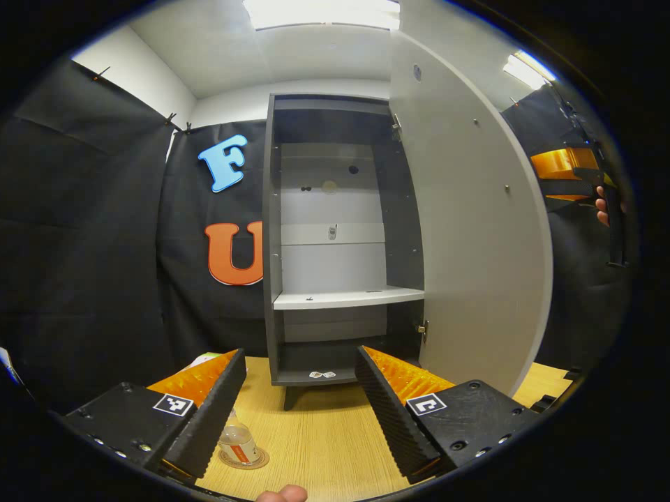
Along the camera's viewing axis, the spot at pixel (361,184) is 75.5 cm out.
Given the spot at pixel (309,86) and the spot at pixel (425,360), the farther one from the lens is the spot at pixel (309,86).
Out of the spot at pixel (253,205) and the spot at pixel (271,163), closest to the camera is the spot at pixel (271,163).
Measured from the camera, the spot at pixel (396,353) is 51.7 cm away.
